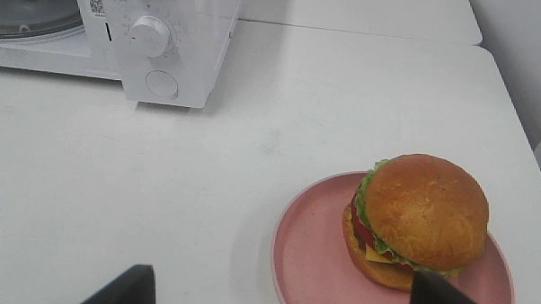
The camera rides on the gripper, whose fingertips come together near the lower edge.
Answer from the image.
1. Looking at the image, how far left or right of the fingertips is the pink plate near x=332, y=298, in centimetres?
Looks like 4.1 centimetres to the right.
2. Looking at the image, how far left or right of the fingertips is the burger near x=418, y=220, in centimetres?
Looks like 9.6 centimetres to the right.
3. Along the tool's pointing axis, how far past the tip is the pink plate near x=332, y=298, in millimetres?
209 millimetres in the pointing direction.
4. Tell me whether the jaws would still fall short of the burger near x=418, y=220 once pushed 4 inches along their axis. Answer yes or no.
Yes
